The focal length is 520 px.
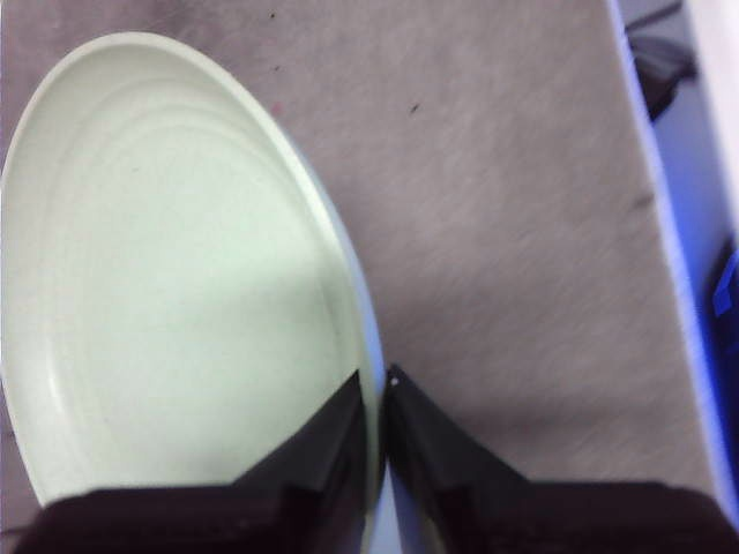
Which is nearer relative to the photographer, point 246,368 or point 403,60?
point 246,368

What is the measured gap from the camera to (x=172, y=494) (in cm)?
5.6

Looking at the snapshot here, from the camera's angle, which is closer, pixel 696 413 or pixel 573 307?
pixel 696 413

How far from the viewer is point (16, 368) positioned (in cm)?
21.1

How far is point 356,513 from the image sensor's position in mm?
102

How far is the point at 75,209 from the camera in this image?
0.646 feet

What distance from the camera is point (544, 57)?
1.026 feet

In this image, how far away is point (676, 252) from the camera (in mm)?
268

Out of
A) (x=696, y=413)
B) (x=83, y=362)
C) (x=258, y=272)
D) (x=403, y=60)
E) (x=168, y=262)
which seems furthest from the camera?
(x=403, y=60)

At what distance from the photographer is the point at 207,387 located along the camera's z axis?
174mm

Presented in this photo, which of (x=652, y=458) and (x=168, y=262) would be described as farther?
(x=652, y=458)

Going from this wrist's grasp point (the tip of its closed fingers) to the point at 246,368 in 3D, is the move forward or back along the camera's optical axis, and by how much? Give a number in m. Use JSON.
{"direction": "forward", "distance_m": 0.030}

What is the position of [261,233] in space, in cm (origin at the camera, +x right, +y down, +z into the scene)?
(-3.4, -1.3, 15.1)

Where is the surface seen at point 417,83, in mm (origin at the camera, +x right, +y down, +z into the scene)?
(27, -133, 358)

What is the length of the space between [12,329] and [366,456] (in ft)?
0.58

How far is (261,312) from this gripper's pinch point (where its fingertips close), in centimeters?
4.5

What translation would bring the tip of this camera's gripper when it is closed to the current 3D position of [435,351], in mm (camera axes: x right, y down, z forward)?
(35, 18, 187)

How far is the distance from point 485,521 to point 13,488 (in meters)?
0.67

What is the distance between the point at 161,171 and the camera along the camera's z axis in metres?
0.17

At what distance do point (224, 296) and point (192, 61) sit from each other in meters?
0.07

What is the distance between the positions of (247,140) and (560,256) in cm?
20.1

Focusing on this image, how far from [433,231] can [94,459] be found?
21.9cm

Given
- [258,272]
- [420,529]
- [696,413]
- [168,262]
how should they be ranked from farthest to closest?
[696,413] > [168,262] > [258,272] > [420,529]

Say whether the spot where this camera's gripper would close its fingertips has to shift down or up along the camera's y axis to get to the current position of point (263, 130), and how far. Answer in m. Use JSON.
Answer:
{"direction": "up", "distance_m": 0.060}

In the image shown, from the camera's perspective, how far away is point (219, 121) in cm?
14.9

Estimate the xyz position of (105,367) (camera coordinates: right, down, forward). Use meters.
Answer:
(-0.105, 0.035, 0.203)

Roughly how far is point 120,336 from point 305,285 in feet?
0.31
